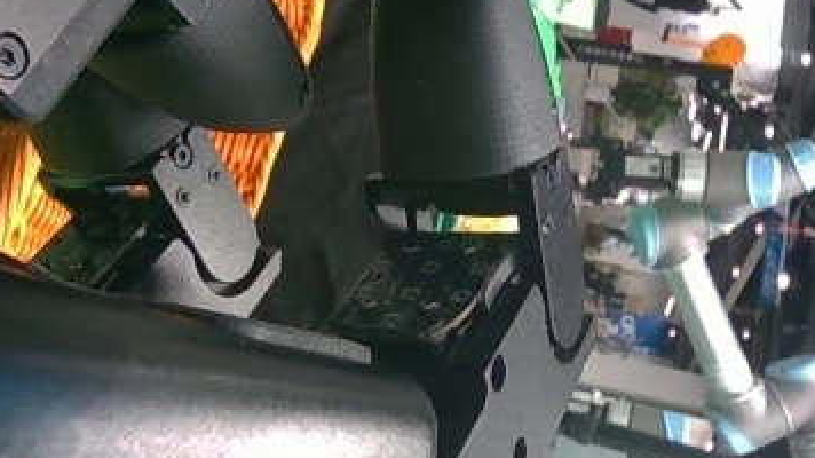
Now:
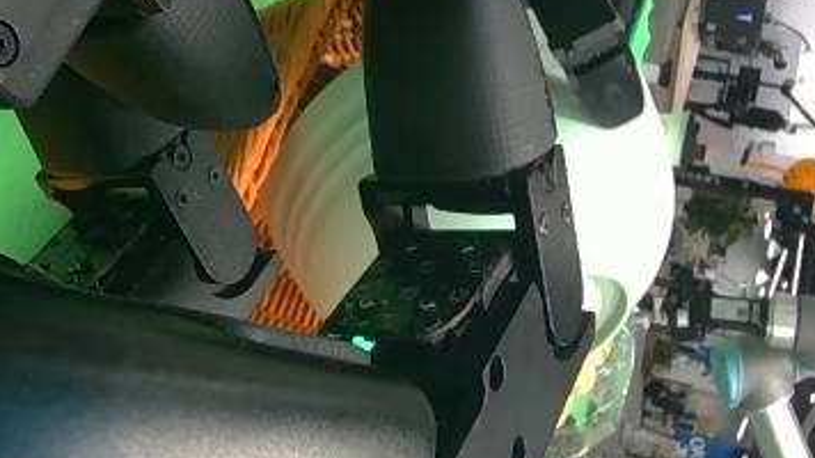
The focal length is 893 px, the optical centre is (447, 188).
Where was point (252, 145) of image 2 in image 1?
out of view
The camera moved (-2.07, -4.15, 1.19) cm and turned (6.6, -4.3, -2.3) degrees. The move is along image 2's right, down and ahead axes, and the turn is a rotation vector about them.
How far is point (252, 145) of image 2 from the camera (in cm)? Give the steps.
Match in image 1: out of view, so can't triangulate
Depth ≈ 35.0 cm
